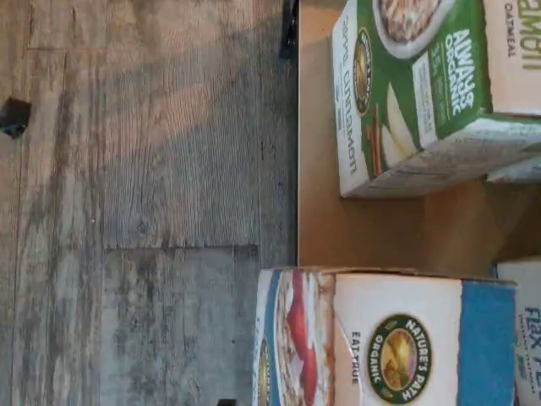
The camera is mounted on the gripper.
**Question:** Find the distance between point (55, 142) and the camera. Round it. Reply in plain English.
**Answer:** That's 44 cm.

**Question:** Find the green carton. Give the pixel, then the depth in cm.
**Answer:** (423, 94), 22 cm

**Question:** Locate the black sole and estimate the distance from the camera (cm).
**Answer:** I'd need a view that shows the black sole, and this one doesn't.

